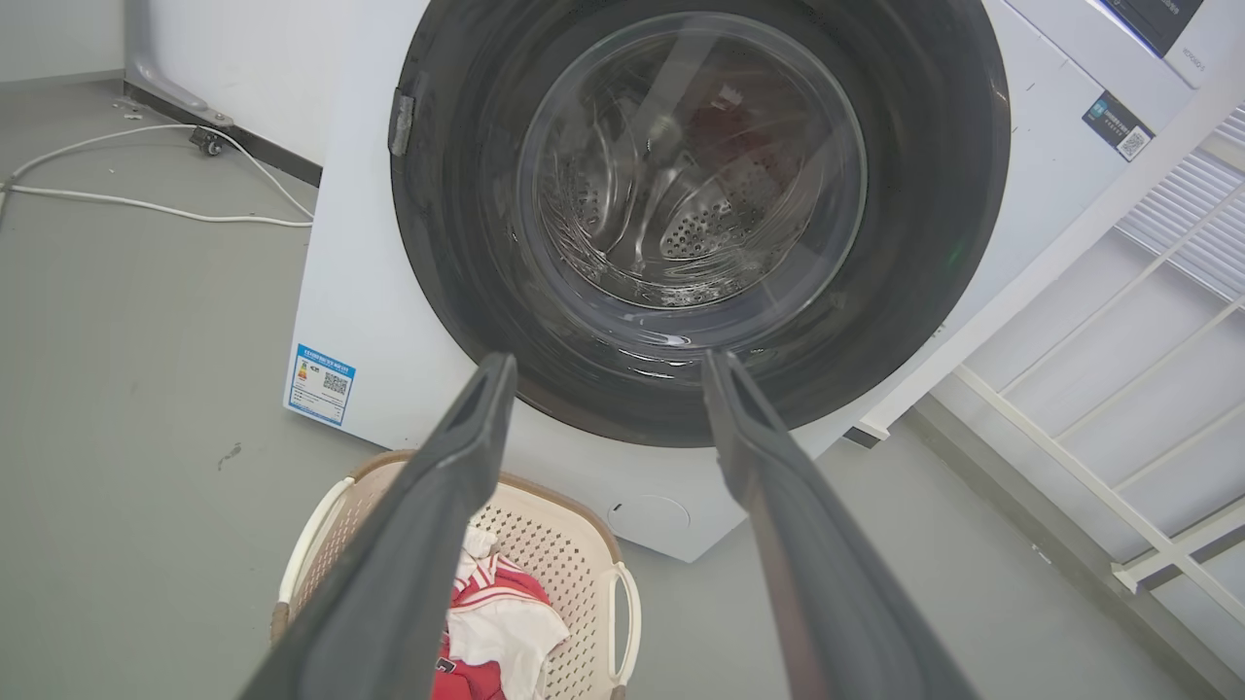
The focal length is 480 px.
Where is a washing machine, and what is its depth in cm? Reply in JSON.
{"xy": [646, 181], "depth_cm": 45.2}
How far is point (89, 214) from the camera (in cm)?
71.9
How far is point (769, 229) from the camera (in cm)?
46.0
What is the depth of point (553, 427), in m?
0.579
